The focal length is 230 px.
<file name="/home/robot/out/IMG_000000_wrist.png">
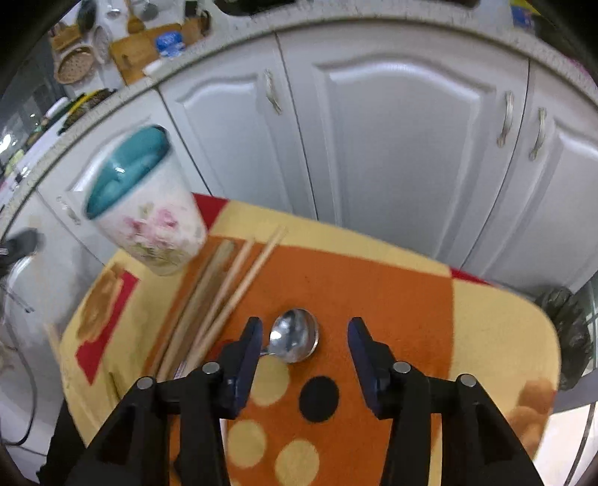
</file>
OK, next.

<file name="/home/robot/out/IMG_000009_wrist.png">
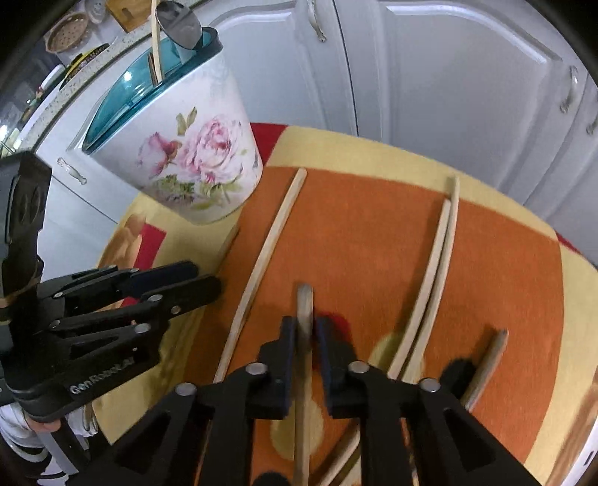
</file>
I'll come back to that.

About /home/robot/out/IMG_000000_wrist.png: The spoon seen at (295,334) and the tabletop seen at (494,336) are 16 centimetres apart.
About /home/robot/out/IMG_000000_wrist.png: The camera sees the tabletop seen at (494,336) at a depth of 13 centimetres.
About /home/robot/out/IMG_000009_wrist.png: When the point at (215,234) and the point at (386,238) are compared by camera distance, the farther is the point at (215,234).
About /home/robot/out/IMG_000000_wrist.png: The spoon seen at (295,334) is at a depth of 15 centimetres.
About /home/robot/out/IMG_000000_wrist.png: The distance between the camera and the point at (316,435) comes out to 13 centimetres.
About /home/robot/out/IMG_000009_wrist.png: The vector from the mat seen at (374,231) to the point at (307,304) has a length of 6 centimetres.
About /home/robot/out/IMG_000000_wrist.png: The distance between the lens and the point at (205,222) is 28 centimetres.
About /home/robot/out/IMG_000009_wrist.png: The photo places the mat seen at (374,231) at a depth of 14 centimetres.
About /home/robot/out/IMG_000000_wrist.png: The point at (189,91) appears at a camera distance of 44 centimetres.
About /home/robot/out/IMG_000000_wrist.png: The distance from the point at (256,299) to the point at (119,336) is 19 centimetres.
